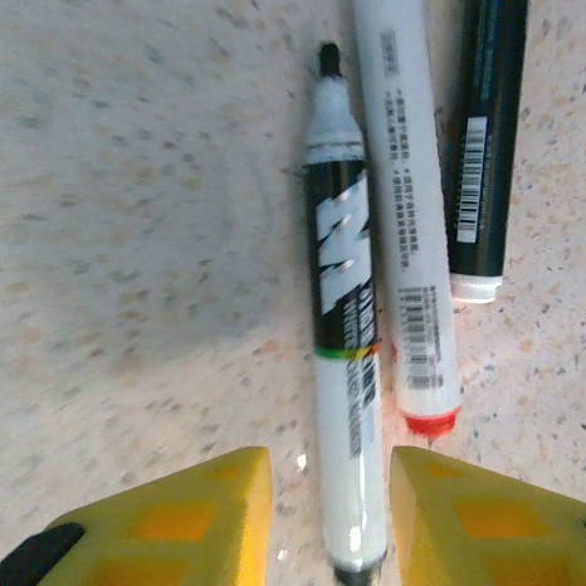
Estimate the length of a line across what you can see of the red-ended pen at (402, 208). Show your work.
Physical size: about 1.6 cm
Edges: (377, 211), (443, 204)
Apparent size = sqrt((443 - 377)^2 + (211 - 204)^2) = 66 px
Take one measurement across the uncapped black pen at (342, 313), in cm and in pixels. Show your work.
Physical size: about 1.5 cm
Edges: (313, 315), (377, 312)
Apparent size = sqrt((377 - 313)^2 + (315 - 312)^2) = 64 px
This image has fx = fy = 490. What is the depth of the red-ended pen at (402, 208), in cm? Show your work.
Distance from the camera = focal length * physical size / apparent size = 490 * 1.6 / 66 = 11.9 cm
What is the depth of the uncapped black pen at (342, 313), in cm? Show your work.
Distance from the camera = focal length * physical size / apparent size = 490 * 1.5 / 64 = 11.5 cm
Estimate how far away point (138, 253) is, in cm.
10.9
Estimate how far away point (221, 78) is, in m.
0.108
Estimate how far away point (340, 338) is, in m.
0.112
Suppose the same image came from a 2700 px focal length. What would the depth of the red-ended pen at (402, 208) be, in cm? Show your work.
Distance from the camera = focal length * physical size / apparent size = 2700 * 1.6 / 66 = 65.5 cm
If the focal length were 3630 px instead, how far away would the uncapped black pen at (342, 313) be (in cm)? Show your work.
Distance from the camera = focal length * physical size / apparent size = 3630 * 1.5 / 64 = 85.1 cm
